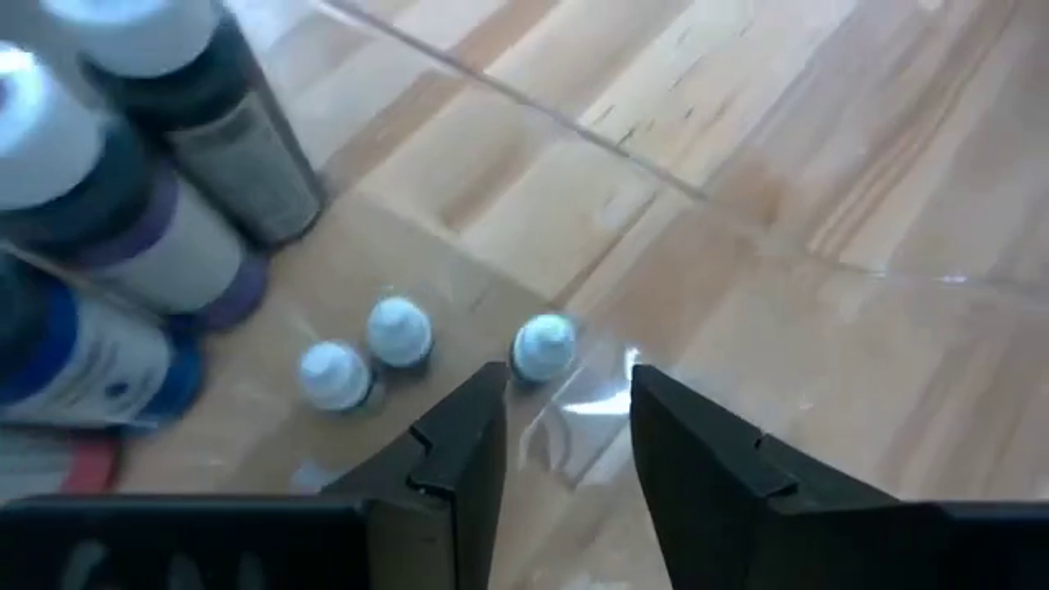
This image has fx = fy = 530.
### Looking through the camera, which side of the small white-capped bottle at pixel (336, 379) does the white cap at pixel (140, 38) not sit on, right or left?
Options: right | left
right

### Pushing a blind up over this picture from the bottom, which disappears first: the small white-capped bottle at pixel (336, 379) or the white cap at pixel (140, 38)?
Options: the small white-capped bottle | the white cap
the small white-capped bottle

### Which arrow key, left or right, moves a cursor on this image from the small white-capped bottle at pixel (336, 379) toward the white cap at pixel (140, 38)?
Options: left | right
left

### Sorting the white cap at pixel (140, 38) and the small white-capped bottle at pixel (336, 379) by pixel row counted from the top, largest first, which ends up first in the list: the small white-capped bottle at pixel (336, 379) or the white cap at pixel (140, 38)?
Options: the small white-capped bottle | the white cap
the small white-capped bottle

